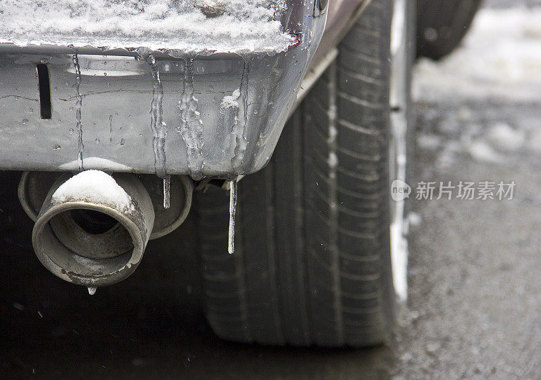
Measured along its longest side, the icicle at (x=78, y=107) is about 109 mm.
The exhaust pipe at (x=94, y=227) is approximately 110 mm in width.
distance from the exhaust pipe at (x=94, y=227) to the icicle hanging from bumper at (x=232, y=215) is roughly 143 mm
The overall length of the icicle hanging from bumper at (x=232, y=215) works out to 71 mm.
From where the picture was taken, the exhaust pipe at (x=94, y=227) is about 943 mm away.
